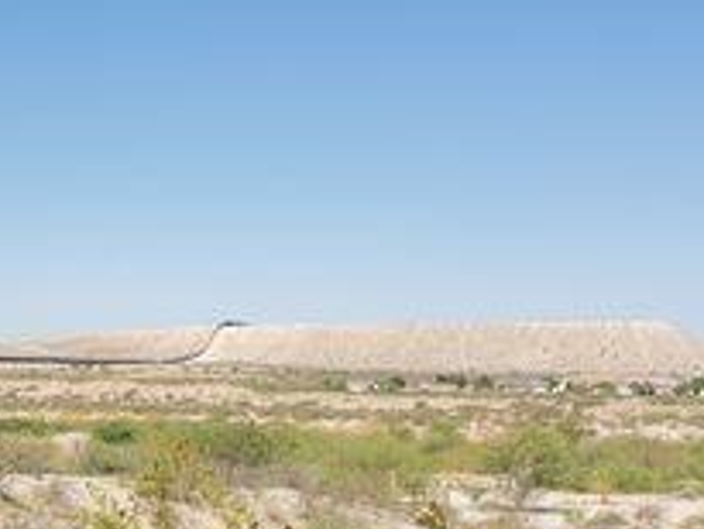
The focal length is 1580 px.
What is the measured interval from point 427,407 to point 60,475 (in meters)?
36.0

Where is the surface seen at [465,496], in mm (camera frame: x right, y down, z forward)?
(2157, 4463, 30606)

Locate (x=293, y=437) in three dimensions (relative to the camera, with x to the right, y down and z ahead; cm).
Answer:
(-127, 378, 3441)

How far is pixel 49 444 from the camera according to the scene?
3343 centimetres

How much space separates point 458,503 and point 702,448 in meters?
12.1

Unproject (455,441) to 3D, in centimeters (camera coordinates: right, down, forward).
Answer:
(255, 445, 4002)

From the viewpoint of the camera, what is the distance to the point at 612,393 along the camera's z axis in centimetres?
7317

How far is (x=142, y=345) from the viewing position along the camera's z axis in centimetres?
5905

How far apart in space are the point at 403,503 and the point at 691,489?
33.9ft

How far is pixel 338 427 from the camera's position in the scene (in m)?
43.2

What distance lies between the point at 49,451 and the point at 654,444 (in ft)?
52.8

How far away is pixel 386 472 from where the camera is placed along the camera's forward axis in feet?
102

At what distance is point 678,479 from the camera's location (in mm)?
35730

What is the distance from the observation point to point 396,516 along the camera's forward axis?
83.2ft

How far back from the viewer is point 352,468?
30644mm

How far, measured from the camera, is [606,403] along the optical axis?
219ft

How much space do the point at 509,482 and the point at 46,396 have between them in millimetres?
29223

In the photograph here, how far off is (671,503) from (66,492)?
15268 mm
